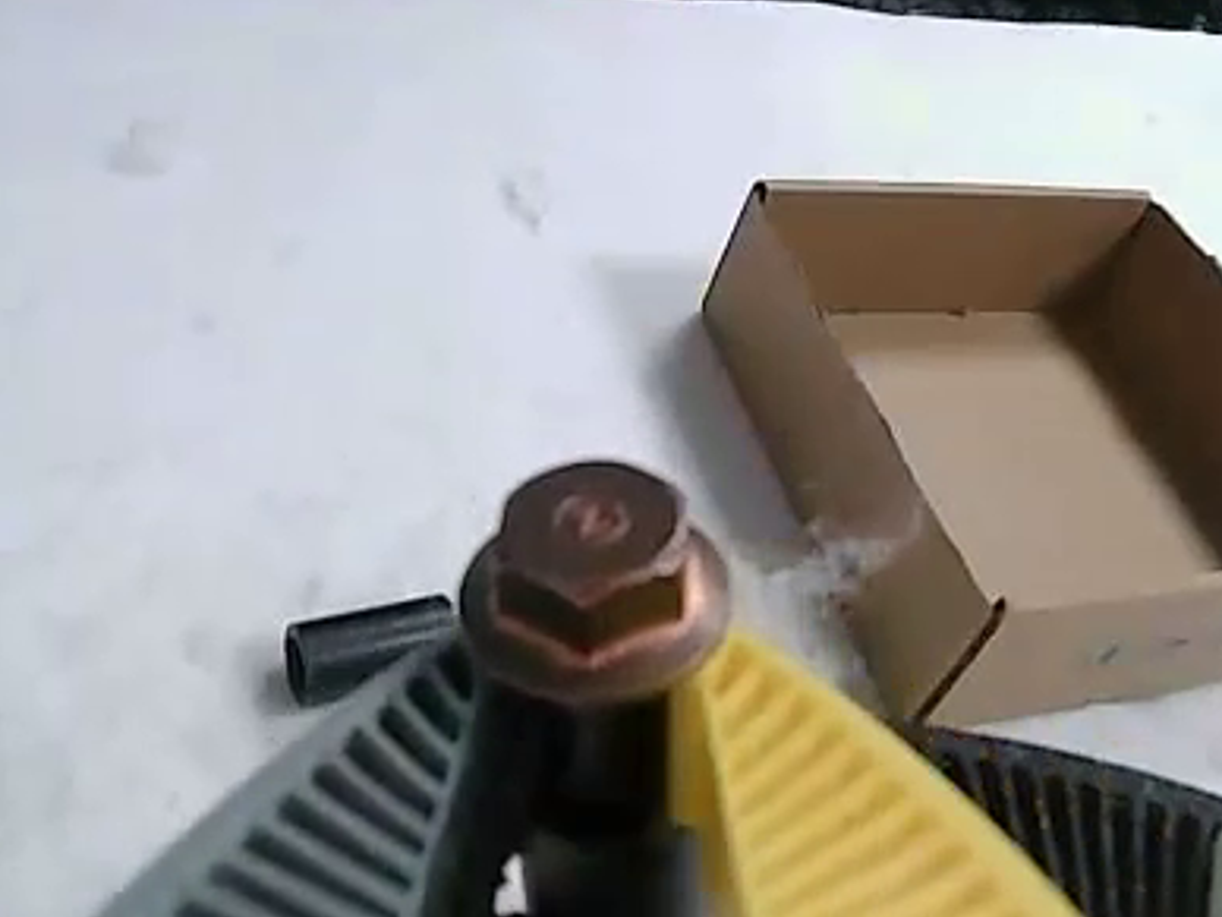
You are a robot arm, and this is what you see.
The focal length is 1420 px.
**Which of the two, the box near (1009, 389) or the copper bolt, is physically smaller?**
The copper bolt

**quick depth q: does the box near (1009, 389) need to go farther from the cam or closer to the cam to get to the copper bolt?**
Closer

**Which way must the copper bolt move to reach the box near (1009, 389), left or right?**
Right

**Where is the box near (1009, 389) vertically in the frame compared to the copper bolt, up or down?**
Up

